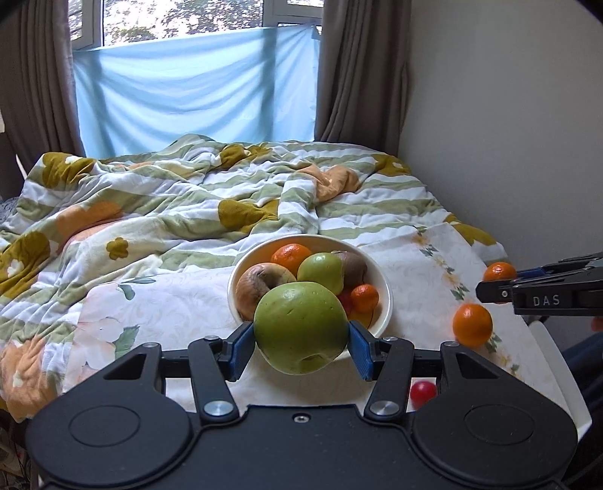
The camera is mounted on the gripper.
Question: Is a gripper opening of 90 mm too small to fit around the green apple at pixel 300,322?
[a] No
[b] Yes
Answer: a

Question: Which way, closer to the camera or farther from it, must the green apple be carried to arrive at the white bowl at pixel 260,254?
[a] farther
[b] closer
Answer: a

